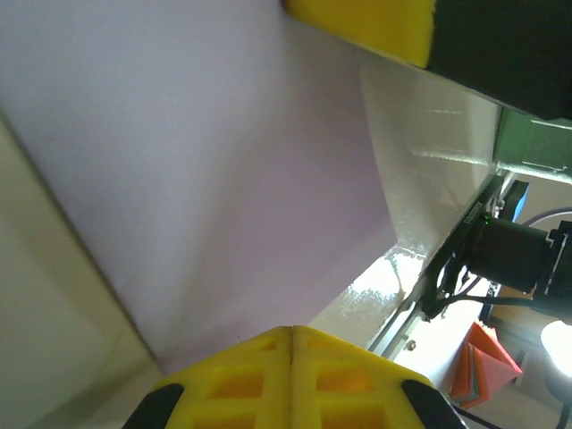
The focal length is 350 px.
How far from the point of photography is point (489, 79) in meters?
0.07

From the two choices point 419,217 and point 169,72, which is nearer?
point 169,72

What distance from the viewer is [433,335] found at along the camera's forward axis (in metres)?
0.39

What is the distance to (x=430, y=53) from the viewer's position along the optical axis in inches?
2.81

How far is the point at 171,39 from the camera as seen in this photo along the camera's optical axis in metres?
0.07

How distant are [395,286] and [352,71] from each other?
158mm

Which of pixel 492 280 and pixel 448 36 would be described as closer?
pixel 448 36

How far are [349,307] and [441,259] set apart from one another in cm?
15.0

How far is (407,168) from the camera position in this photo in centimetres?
19.0

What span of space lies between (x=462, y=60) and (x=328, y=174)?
6.5 cm

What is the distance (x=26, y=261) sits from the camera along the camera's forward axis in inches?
2.47

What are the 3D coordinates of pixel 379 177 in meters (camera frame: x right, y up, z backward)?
(0.044, 0.017, -0.165)

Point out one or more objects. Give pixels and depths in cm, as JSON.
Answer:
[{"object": "sheet", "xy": [223, 179], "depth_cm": 9.3}]

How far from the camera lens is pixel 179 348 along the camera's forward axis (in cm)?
9.9

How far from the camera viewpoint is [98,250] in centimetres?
7.3

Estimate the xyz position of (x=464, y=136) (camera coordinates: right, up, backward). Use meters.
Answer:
(0.131, 0.057, -0.257)

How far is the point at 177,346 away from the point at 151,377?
1.0 cm

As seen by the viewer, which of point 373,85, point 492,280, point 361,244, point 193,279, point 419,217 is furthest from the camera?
point 492,280
